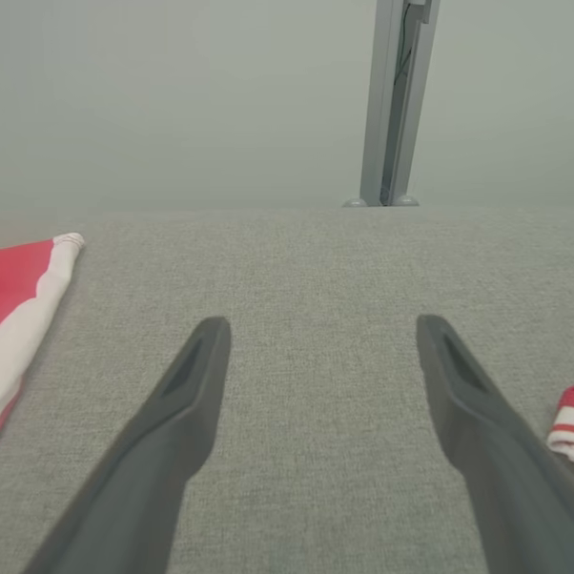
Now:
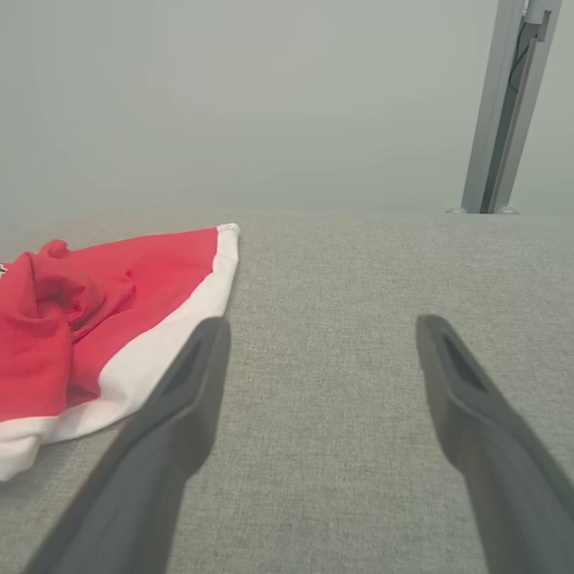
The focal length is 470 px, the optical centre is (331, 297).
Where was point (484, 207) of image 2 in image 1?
[383, 198]
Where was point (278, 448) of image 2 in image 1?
hidden
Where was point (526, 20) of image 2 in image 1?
[409, 1]
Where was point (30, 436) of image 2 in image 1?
out of view
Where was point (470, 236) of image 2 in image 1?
[350, 234]
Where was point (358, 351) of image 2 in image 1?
hidden
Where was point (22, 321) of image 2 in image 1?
out of view
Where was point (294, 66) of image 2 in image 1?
[164, 50]
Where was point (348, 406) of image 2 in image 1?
hidden
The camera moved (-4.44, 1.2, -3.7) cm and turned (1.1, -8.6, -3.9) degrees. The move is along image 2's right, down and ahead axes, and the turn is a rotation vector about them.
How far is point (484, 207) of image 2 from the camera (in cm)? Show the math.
In image 1: (383, 198)
Lens distortion: small
With the camera's turn undone = (383, 198) rotated by (-1.1, 8.6, 3.9) degrees = (462, 211)
Shift in x = 462 − 484 = -22 px
Pixels from centre = 462 − 331 = 131 px
Depth = (focal length × move right − pixels from centre × move ahead) ÷ shift = (470 × (-4.44) − 131 × (-3.7)) ÷ (-22) = (-2086.8 − (-484.7)) ÷ (-22) = -1602.1 ÷ (-22) = 72.8 cm
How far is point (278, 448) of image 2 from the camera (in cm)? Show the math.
In image 1: hidden, so can't triangulate
Depth ≈ 20.9 cm
